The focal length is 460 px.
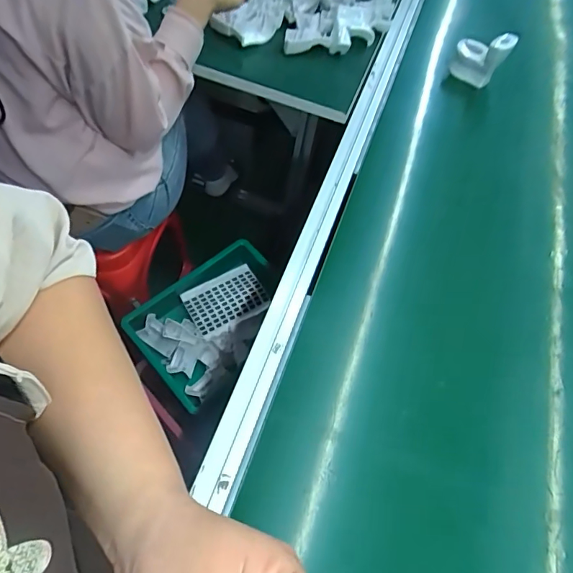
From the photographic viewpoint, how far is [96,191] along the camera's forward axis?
80.1 centimetres

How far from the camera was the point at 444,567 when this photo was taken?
0.479 m

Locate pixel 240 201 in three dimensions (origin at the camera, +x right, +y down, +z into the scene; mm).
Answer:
(-153, -286, 1558)

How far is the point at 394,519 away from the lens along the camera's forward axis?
0.503 metres

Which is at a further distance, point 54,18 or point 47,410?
point 54,18

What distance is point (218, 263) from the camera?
3.626ft

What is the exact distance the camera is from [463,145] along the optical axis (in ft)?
2.940

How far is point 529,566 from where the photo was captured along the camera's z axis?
49.6cm

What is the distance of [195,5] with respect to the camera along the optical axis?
30.59 inches

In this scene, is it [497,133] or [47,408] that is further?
[497,133]

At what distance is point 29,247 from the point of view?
10.45 inches

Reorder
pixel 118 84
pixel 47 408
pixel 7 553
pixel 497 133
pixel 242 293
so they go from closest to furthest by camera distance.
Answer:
pixel 7 553
pixel 47 408
pixel 118 84
pixel 497 133
pixel 242 293

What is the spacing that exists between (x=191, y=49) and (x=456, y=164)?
515 millimetres

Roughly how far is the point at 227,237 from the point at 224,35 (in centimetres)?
71.6

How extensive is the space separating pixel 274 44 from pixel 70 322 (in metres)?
0.818

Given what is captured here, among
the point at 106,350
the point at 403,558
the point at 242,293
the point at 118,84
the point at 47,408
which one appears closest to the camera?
the point at 47,408

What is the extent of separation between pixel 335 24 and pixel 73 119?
51.5 centimetres

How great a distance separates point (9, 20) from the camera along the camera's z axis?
543 millimetres

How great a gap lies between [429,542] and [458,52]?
2.792 ft

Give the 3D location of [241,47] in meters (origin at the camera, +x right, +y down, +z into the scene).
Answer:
(-0.089, -0.470, 0.913)

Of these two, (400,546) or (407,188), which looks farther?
(407,188)

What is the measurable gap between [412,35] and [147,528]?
1076mm

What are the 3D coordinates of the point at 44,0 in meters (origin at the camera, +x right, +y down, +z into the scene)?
(-0.281, -0.333, 0.540)
